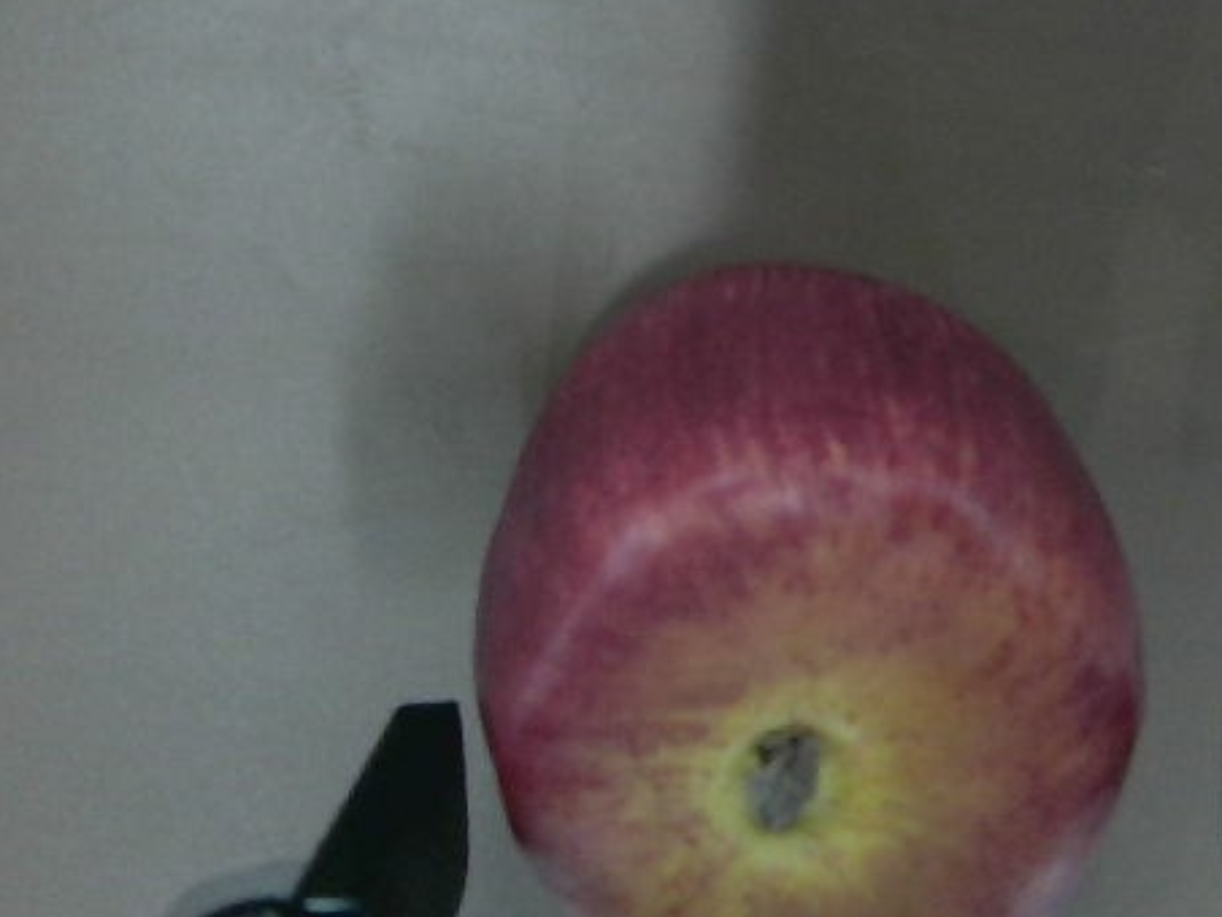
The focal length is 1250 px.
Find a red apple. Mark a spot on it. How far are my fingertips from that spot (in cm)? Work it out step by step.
Where the fingertips would meet: pixel (837, 725), depth ≈ 16.0 cm
Red apple: pixel (807, 664), depth ≈ 12.6 cm
Ahead = object depth − fingertip depth = 12.6 − 16.0 = -3.4 cm
Right of the fingertips ≈ -0.6 cm
Down from the fingertips ≈ -1.8 cm
Distance = √(ahead² + right² + down²) = √((-3.4)² + (-0.6)² + (-1.8)²) = 3.9 cm
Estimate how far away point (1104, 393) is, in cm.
17.8
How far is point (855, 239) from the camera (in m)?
0.167
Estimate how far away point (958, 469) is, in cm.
12.7
